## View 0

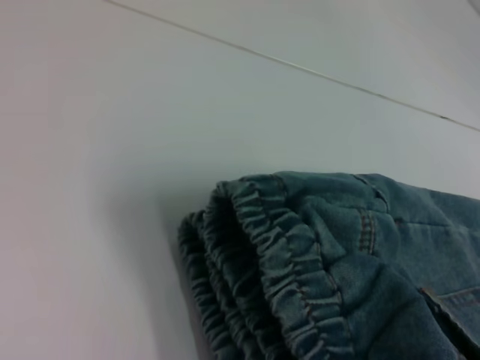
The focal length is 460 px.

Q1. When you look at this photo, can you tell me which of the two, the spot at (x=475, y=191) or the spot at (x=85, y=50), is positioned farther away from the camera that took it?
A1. The spot at (x=475, y=191) sits farther back.

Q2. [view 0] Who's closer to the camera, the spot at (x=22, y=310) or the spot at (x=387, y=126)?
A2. Going with the spot at (x=22, y=310).

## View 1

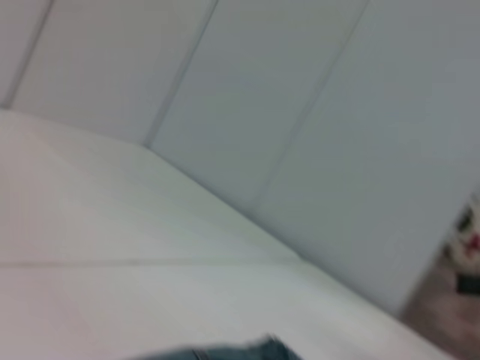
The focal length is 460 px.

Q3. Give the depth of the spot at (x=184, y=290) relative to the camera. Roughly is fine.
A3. Estimated at 54 centimetres.

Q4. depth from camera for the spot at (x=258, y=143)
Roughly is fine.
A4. It's 105 centimetres away.

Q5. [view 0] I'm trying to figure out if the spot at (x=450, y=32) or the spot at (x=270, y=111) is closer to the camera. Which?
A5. Looks like the spot at (x=270, y=111).

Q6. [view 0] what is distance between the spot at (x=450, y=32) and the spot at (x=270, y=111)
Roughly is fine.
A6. They're about 58 centimetres apart.

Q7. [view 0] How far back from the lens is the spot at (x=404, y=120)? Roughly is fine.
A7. 47 centimetres from the camera.

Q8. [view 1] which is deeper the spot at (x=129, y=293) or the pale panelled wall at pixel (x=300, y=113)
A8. The pale panelled wall at pixel (x=300, y=113) is further away.

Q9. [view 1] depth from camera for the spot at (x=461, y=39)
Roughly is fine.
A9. The spot at (x=461, y=39) sits about 83 centimetres away.

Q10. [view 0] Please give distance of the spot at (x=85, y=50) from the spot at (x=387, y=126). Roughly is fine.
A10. 28 centimetres or so.

